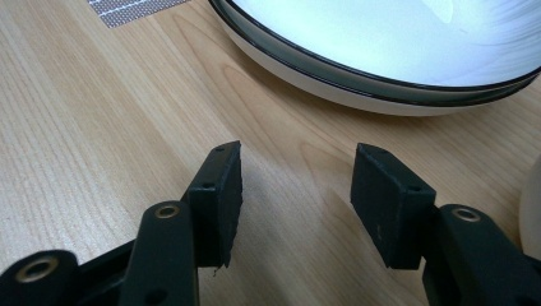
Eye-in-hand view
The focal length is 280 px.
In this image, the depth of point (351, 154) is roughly 12 centimetres.
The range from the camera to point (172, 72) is 14 centimetres.
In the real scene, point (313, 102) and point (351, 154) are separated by 3 centimetres, point to point.
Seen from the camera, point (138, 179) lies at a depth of 11 centimetres.
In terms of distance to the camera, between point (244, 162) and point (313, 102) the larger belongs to point (313, 102).
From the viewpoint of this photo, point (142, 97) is 13 centimetres away.
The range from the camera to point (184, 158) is 11 centimetres.
